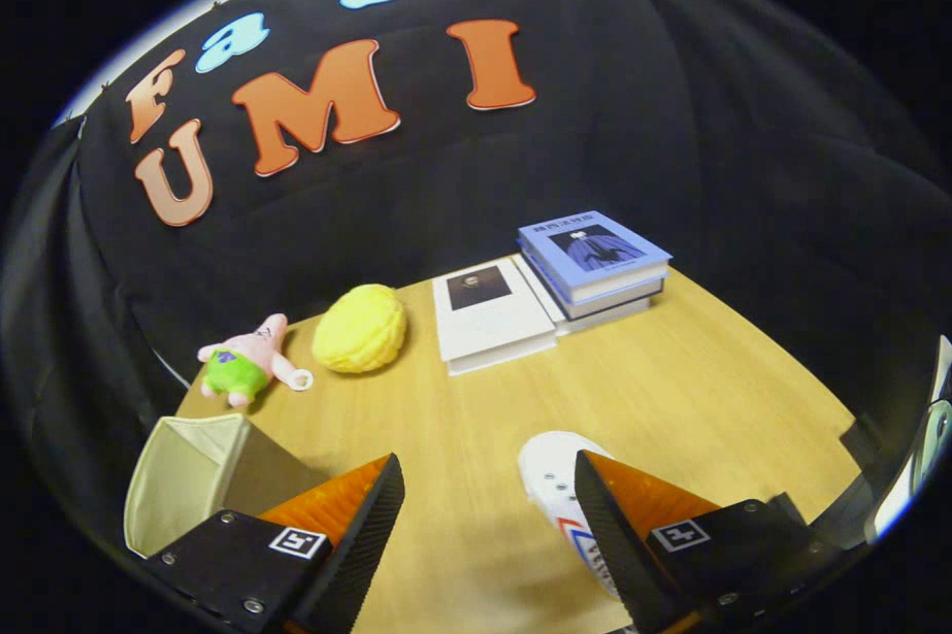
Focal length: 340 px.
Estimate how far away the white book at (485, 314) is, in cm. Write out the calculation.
True span ≈ 15.7 cm
Edge pixels: (438, 328), (538, 300)
Apparent span = √((538 - 438)² + (328 - 300)²) = 104 px
Depth = focal length · true span / apparent span = 340 · 15.7 / 104 = 51.3 cm
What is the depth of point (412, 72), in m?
0.52
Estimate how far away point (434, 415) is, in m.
0.40
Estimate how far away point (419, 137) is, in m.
0.62
